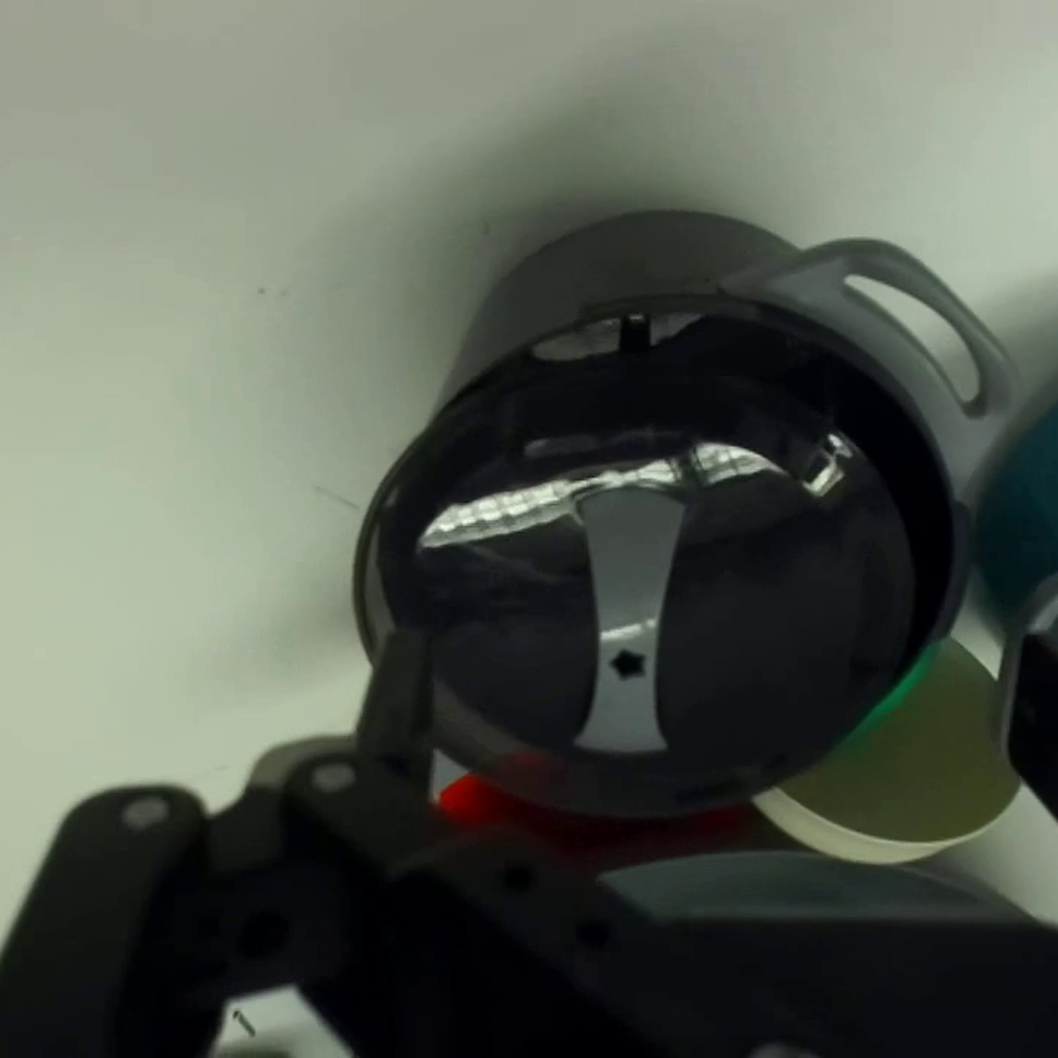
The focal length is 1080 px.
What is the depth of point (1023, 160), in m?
0.266
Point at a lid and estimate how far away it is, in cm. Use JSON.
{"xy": [644, 545], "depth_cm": 20.2}
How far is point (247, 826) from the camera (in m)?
0.115
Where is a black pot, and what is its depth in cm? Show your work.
Position in the image: (670, 460)
Edge pixels: (406, 451), (963, 583)
Apparent size = √((963 − 406)² + (583 − 451)²) = 572 px
Physical size ≈ 11.2 cm
Distance = focal length × physical size / apparent size = 1080 × 11.2 / 572 = 21.1 cm
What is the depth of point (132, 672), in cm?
33.2
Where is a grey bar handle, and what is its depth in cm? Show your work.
Position in the image: (801, 284)
Edge pixels: (798, 254), (1001, 432)
Apparent size = √((1001 − 798)² + (432 − 254)²) = 270 px
Physical size ≈ 5.2 cm
Distance = focal length × physical size / apparent size = 1080 × 5.2 / 270 = 20.8 cm
